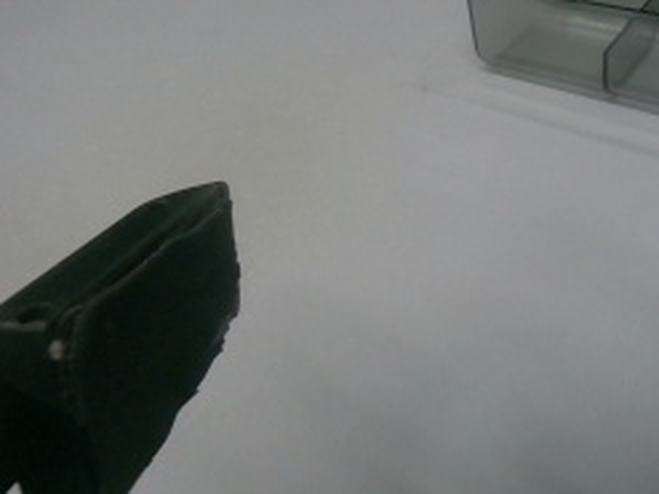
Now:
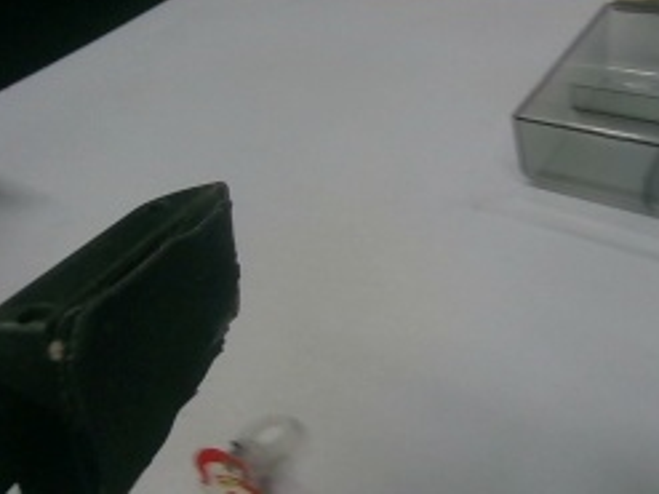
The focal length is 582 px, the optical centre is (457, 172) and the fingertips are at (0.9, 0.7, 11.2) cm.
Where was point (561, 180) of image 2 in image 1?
[520, 65]
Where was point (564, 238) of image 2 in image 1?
[514, 123]
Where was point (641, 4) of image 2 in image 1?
out of view
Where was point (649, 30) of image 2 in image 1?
out of view
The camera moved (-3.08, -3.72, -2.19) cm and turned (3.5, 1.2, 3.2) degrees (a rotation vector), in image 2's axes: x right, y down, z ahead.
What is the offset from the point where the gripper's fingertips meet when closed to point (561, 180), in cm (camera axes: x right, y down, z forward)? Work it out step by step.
Match in image 1: (520, 65)
Lens distortion: small
Without the rotation = (520, 65) rotated by (-3.5, -1.2, -3.2) degrees = (502, 99)
Parallax in y = 99 - 180 = -81 px
Pixels from centre = 99 - 172 = -73 px
Depth = (focal length · move down - pixels from centre · move ahead) / parallax = (582 · (-3.72) - (-73) · (-2.19)) / (-81) = (-2165.04 - 159.87) / (-81) = -2324.91 / (-81) = 28.7 cm
Right of the camera = (x - centre x) · depth / focal length = (561 - 457) · 28.7 / 582 = 5.1 cm
Down from the camera = (y - centre y) · depth / focal length = (180 - 172) · 28.7 / 582 = 0.4 cm
Offset = (right, down, depth) - fingertips = (5.1, 0.4, 28.7) - (0.9, 0.7, 11.2) = (4.2, -0.3, 17.5) cm
Between the fingers? no
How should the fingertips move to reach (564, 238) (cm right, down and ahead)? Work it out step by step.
Match in image 1: (514, 123)
Lens distortion: small
Without the rotation = (514, 123) rotated by (-3.5, -1.2, -3.2) degrees = (500, 156)
Parallax in y = 156 - 238 = -82 px
Pixels from centre = 156 - 172 = -16 px
Depth = (focal length · move down - pixels from centre · move ahead) / parallax = (582 · (-3.72) - (-16) · (-2.19)) / (-82) = (-2165.04 - 35.04) / (-82) = -2200.08 / (-82) = 26.8 cm
Right of the camera = (x - centre x) · depth / focal length = (564 - 457) · 26.8 / 582 = 4.9 cm
Down from the camera = (y - centre y) · depth / focal length = (238 - 172) · 26.8 / 582 = 3.0 cm
Offset = (right, down, depth) - fingertips = (4.9, 3.0, 26.8) - (0.9, 0.7, 11.2) = (4.0, 2.3, 15.6) cm
Between the fingers? no
